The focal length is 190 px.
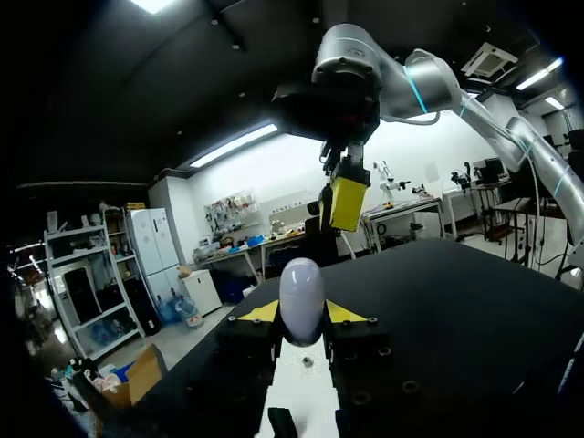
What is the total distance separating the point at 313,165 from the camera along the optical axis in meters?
3.09

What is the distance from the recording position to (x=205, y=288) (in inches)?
95.54

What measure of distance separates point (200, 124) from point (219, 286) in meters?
2.94

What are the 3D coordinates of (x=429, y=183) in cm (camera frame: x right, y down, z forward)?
(182.0, -67.5, 235.4)

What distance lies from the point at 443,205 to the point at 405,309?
10.816 feet

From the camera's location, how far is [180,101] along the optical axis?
205.8 cm

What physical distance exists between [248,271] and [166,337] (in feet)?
5.93

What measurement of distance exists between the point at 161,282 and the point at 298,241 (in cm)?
238.4

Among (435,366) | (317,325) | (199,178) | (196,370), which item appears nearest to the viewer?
(317,325)

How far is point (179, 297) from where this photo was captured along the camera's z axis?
2.12 m

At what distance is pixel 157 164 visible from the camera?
2.96m

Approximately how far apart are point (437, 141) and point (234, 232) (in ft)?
13.41

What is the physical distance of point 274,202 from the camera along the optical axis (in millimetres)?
3249

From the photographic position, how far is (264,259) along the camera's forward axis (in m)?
2.79

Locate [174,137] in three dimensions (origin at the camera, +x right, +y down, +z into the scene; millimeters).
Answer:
(-2579, -1825, 2830)

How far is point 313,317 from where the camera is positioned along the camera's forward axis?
0.303 feet

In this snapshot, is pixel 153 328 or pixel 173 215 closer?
pixel 153 328

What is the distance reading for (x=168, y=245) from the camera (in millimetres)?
2809

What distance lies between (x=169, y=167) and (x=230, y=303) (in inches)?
113.97

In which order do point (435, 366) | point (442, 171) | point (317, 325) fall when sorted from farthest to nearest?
point (442, 171) > point (435, 366) > point (317, 325)

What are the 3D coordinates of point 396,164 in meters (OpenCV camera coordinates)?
(1.477, -1.057, 2.757)

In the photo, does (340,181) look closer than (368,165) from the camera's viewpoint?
Yes
